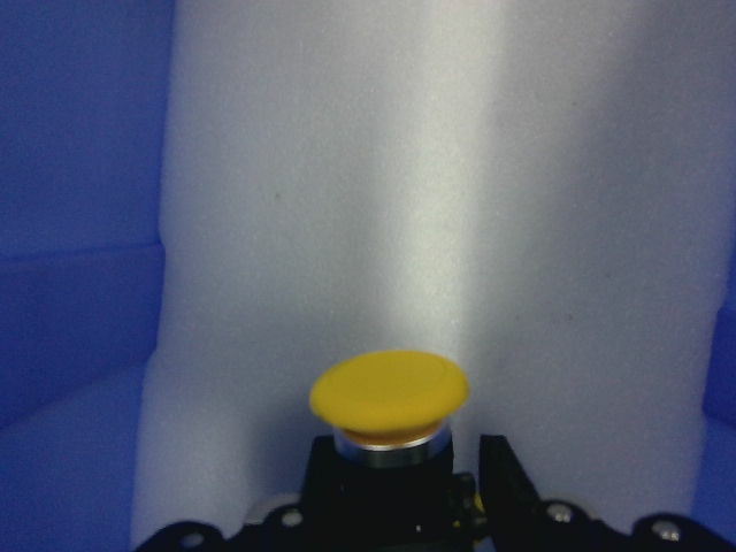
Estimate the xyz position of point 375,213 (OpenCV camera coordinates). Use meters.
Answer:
(0.002, -0.019, 0.162)

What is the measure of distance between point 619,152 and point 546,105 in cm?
2.6

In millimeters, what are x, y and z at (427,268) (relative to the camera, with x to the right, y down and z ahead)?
(17, -2, 164)

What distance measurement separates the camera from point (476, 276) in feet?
0.538

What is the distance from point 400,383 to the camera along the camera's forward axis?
0.456 feet

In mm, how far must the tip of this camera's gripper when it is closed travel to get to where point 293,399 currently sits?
41

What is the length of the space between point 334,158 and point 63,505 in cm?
11.3

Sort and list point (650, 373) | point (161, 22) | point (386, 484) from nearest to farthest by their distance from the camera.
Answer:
point (386, 484) → point (161, 22) → point (650, 373)

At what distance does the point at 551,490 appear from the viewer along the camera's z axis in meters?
0.168

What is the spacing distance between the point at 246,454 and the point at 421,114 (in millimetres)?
117

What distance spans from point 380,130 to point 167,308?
0.084 m

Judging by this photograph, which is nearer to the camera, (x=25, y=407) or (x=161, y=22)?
(x=25, y=407)

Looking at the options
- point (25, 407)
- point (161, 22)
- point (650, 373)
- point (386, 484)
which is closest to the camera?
point (25, 407)

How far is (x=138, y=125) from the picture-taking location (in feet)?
0.455

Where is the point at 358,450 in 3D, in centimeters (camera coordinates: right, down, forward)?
(-0.3, 4.2, 12.8)

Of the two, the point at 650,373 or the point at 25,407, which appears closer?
the point at 25,407

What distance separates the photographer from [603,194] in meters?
0.162

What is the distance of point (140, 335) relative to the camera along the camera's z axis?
15.0cm

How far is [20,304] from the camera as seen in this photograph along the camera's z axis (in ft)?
0.314

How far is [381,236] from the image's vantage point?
0.162 metres

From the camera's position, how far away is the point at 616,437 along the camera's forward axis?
16.8 cm

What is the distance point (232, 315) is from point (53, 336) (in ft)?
0.197

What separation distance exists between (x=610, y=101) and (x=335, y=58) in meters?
0.083

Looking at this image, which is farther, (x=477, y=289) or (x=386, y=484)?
(x=477, y=289)

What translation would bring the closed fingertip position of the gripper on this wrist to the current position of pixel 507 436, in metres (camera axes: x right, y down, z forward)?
(0.031, -0.007, 0.008)

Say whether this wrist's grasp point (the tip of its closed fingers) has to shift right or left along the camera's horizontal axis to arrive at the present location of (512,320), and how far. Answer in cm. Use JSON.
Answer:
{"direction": "right", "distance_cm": 3.2}
